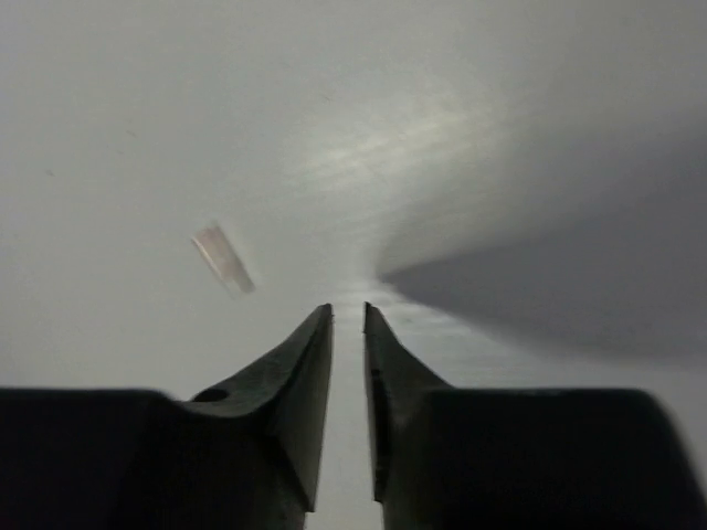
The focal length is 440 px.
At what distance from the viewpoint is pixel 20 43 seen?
0.680 ft

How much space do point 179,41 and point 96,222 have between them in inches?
4.69

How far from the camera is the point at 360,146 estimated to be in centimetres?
14.2

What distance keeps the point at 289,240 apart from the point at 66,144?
14.1 cm

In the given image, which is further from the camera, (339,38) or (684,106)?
(339,38)

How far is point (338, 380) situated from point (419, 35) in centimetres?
13.5

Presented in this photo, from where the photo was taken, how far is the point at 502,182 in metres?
0.125

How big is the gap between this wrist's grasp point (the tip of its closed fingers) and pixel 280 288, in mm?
46

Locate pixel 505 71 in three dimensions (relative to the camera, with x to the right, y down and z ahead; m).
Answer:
(0.038, -0.051, 0.114)

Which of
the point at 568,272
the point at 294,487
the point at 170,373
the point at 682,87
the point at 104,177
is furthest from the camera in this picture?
the point at 170,373

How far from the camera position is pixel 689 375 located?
120 millimetres

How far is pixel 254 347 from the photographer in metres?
0.206

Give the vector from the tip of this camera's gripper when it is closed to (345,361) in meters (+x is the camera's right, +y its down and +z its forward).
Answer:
(-0.002, 0.023, 0.032)

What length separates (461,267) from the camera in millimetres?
141

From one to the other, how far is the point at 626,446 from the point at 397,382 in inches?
2.11

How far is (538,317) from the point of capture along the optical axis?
13.5 centimetres

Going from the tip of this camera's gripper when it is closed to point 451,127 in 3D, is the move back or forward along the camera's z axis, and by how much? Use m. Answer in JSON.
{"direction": "back", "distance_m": 0.023}

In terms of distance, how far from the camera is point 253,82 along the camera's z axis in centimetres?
15.3

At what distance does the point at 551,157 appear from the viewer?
0.117 meters

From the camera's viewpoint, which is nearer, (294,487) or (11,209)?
(294,487)

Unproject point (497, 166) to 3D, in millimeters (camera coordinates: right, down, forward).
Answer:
(39, -28, 124)

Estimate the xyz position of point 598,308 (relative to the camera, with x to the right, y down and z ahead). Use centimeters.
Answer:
(6.8, 1.3, 12.5)

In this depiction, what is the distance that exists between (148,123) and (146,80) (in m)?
0.018

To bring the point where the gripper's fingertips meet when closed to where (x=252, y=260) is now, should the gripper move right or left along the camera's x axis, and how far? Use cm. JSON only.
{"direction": "left", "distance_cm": 4.2}

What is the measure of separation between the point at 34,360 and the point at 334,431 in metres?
0.289

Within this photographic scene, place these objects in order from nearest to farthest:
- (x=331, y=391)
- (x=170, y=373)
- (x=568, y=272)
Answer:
(x=568, y=272) < (x=331, y=391) < (x=170, y=373)
